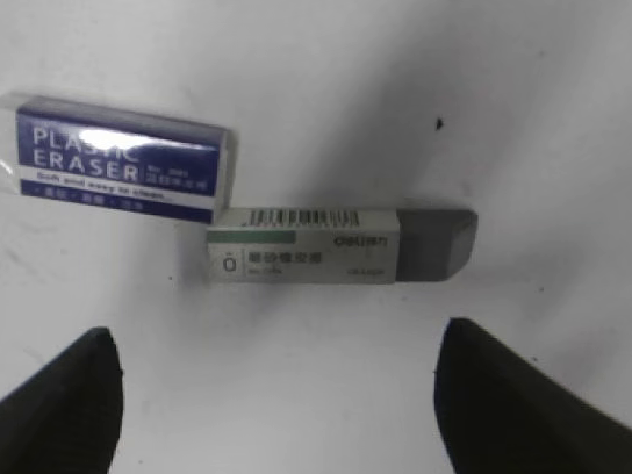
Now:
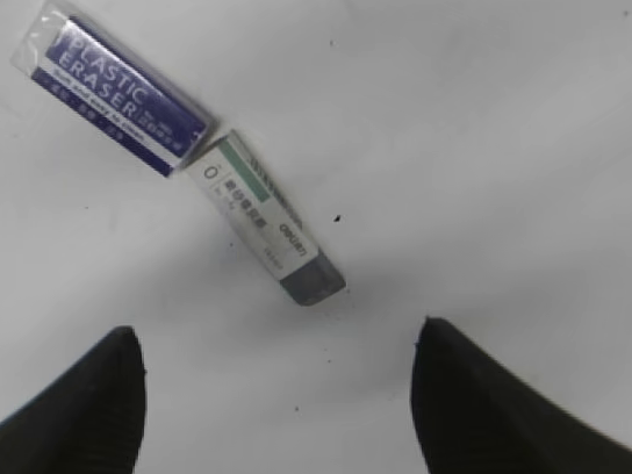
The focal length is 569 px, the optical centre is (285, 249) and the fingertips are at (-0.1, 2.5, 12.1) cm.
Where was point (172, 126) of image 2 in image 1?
[184, 166]
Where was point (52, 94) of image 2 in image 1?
[50, 199]
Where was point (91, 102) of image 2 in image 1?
[90, 187]
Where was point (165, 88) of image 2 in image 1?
[152, 129]
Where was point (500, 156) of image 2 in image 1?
out of view
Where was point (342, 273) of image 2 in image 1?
[463, 207]
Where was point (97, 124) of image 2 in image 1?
[110, 206]
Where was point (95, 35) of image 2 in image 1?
[53, 115]
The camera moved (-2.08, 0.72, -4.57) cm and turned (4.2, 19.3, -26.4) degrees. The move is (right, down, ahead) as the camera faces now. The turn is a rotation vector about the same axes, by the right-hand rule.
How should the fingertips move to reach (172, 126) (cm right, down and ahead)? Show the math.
Same point in image 1: (184, 166)
Lens distortion: small
With the camera's turn undone = (184, 166) rotated by (-4.2, -19.3, 26.4) degrees = (21, 114)
Disparity in x = 21 − 172 = -151 px
Pixels from centre = 21 − 285 = -264 px
Depth = (focal length × move right − pixels from centre × move ahead) / disparity = (569 × (-2.08) − (-264) × (-4.57)) / (-151) = (-1183.52 − 1206.48) / (-151) = -2390 / (-151) = 15.8 cm
Right of the camera = (x − centre x) × depth / focal length = (172 − 285) × 15.8 / 569 = -3.1 cm
Down from the camera = (y − centre y) × depth / focal length = (126 − 249) × 15.8 / 569 = -3.4 cm
Offset = (right, down, depth) − fingertips = (-3.1, -3.4, 15.8) − (-0.1, 2.5, 12.1) = (-3.0, -5.9, 3.7) cm
If I closed now, would that point be between the fingertips? no
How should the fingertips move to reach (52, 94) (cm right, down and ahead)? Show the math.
Same point in image 1: (50, 199)
Lens distortion: small
With the camera's turn undone = (50, 199) rotated by (-4.2, -19.3, 26.4) degrees = (-157, 64)
Disparity in x = -157 − 52 = -209 px
Pixels from centre = -157 − 285 = -442 px
Depth = (focal length × move right − pixels from centre × move ahead) / disparity = (569 × (-2.08) − (-442) × (-4.57)) / (-209) = (-1183.52 − 2019.94) / (-209) = -3203.46 / (-209) = 15.3 cm
Right of the camera = (x − centre x) × depth / focal length = (52 − 285) × 15.3 / 569 = -6.3 cm
Down from the camera = (y − centre y) × depth / focal length = (94 − 249) × 15.3 / 569 = -4.2 cm
Offset = (right, down, depth) − fingertips = (-6.3, -4.2, 15.3) − (-0.1, 2.5, 12.1) = (-6.2, -6.7, 3.2) cm
If I closed now, would that point be between the fingertips? no
